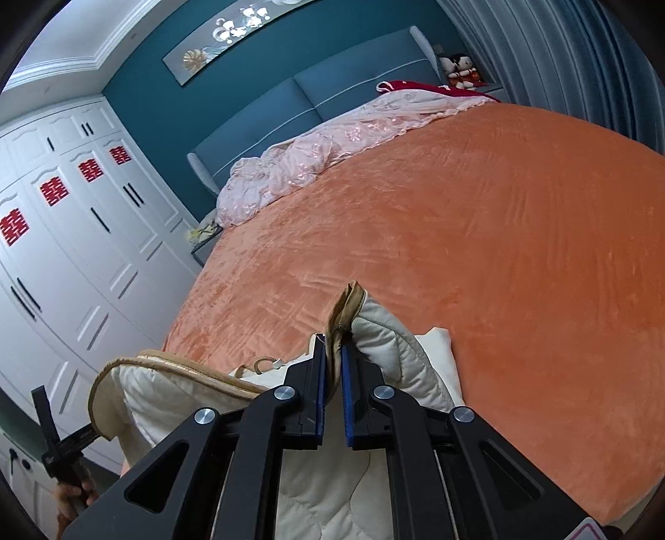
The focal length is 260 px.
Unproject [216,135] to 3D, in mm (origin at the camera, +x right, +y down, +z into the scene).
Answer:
(-840, -1036, 1509)

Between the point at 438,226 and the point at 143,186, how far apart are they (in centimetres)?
214.9

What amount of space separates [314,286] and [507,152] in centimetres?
60.8

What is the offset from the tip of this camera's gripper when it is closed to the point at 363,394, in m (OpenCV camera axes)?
(0.009, 0.001, -0.051)

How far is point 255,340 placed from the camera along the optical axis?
505 millimetres

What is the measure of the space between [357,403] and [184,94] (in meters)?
2.263

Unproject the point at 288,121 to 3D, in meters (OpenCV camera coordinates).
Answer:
(-0.294, -1.033, 1.452)

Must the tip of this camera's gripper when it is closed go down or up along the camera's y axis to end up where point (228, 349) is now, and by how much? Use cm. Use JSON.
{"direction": "down", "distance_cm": 12.3}

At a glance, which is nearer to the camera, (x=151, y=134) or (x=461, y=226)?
(x=461, y=226)

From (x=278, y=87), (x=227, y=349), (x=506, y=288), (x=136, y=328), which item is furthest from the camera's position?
(x=278, y=87)

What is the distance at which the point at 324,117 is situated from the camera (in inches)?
56.76

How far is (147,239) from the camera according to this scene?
1480 millimetres

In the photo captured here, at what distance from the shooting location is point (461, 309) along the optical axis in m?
0.305

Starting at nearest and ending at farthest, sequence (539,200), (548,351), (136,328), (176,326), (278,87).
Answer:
(548,351), (539,200), (176,326), (136,328), (278,87)

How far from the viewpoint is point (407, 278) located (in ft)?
1.320

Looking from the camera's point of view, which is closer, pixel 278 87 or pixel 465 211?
pixel 465 211

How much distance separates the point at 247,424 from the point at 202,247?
2047mm

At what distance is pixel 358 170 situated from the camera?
95.4 cm

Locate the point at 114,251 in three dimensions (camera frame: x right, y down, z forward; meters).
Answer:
(-1.370, -0.175, 1.171)

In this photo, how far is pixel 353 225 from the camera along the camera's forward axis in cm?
63.3

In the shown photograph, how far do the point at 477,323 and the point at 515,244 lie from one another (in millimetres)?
153

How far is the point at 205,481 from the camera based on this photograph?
4.4cm

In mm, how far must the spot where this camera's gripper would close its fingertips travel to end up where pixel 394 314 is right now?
252

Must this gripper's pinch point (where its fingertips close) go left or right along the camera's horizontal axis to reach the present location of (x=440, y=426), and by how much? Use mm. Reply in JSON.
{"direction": "right", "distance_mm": 32}

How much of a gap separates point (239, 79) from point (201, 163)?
690mm

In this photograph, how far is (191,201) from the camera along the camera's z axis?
1.925 metres

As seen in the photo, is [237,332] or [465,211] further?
[237,332]
